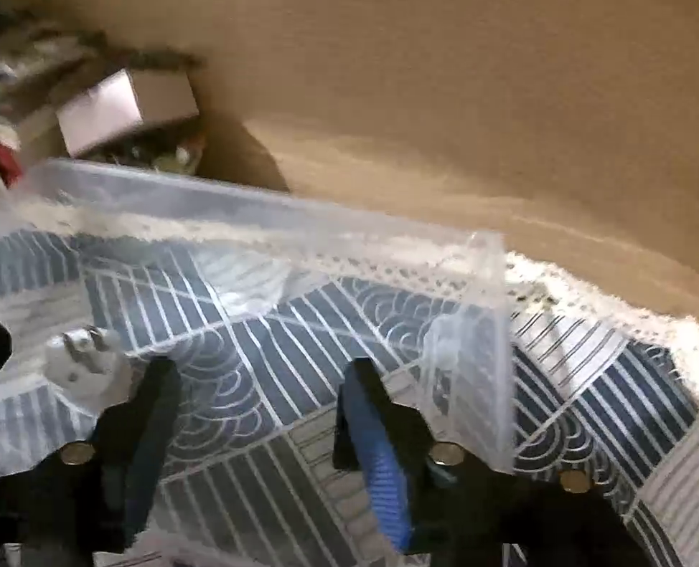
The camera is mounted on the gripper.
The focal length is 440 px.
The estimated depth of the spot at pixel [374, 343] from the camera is 237 millimeters.
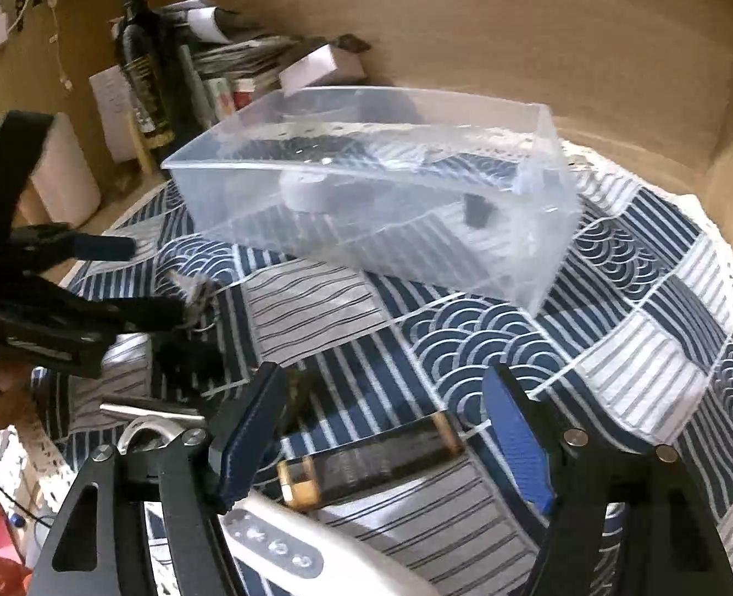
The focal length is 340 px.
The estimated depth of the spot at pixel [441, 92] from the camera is 234 millimeters.
